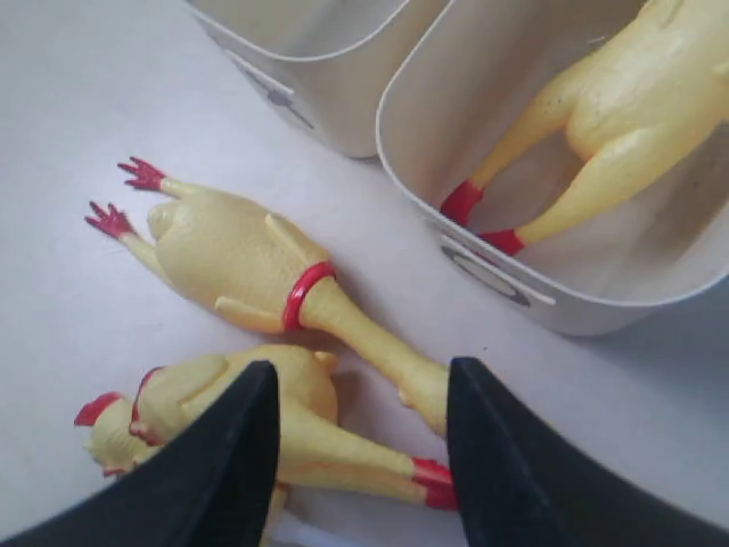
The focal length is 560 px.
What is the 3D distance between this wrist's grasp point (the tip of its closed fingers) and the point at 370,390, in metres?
0.28

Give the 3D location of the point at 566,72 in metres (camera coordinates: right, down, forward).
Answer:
(0.123, -0.107, 0.340)

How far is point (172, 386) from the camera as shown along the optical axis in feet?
1.12

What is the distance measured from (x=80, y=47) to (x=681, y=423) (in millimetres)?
599

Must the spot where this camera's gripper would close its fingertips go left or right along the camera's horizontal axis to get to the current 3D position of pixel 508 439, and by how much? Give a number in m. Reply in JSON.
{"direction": "right", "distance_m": 0.022}

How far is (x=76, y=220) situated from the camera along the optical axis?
492 mm

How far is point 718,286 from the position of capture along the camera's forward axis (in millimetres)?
358

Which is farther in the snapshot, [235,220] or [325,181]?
[325,181]

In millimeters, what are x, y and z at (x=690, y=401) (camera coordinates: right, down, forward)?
(198, 92, 343)

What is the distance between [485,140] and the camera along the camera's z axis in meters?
0.41

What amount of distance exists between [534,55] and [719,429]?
0.27 meters

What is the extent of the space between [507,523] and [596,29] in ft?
1.38

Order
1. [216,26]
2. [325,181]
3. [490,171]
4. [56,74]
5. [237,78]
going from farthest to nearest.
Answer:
[56,74]
[237,78]
[325,181]
[490,171]
[216,26]

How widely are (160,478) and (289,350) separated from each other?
11.21 inches

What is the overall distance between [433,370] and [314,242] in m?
0.13

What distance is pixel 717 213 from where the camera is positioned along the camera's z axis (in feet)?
1.12

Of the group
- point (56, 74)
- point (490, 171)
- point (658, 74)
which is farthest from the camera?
point (56, 74)

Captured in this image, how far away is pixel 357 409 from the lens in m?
0.39

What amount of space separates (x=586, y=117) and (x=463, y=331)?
0.16 meters

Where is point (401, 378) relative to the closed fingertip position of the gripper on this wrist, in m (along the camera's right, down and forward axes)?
(0.024, 0.047, 0.224)

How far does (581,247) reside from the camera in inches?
14.89

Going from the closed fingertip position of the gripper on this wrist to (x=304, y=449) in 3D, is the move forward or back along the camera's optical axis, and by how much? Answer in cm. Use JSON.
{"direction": "forward", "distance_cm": 19.5}

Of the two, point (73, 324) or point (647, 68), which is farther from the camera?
point (73, 324)

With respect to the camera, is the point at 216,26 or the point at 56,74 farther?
the point at 56,74

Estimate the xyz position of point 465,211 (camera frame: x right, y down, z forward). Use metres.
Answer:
(0.071, -0.027, 0.388)

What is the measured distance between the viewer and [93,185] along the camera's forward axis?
500 millimetres

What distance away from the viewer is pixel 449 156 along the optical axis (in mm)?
389
